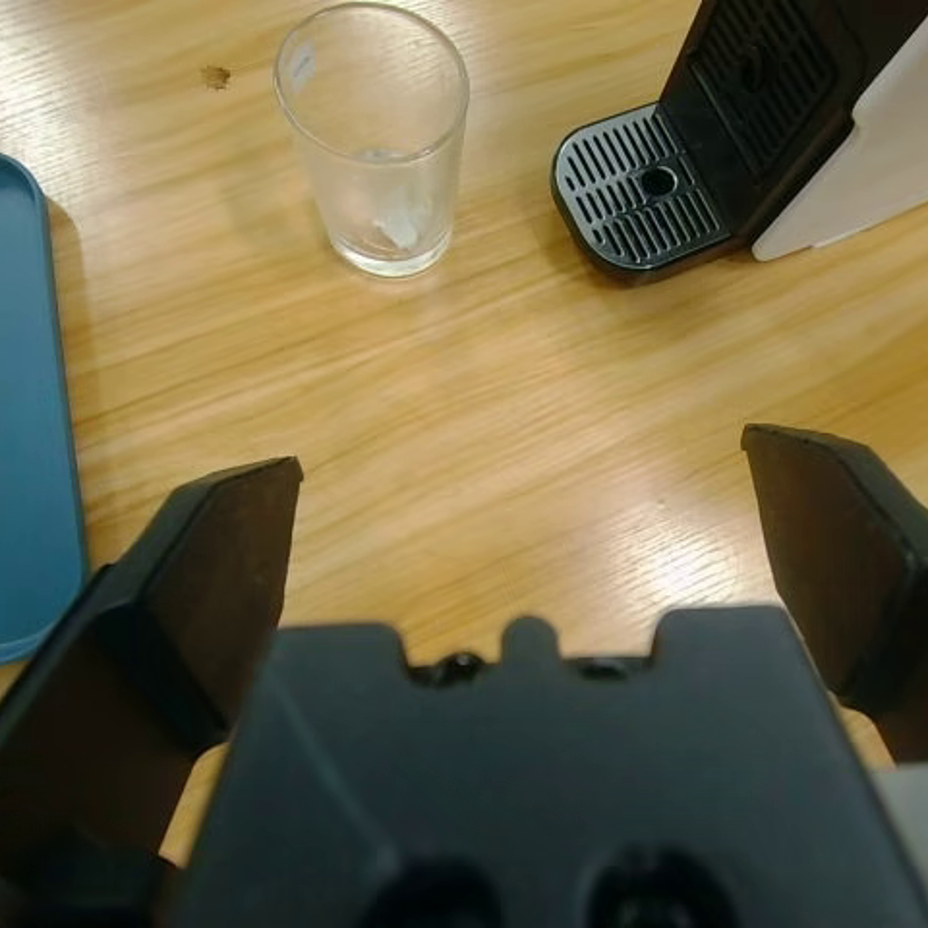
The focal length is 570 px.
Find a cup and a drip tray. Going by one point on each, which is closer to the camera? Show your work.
Cup: at (374, 86), depth: about 26.0 cm
Drip tray: at (631, 194), depth: about 29.1 cm
Comparison: 26.0 < 29.1
Closer: cup
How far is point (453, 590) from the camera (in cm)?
27.1
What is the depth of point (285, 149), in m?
0.29
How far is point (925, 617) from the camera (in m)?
0.07
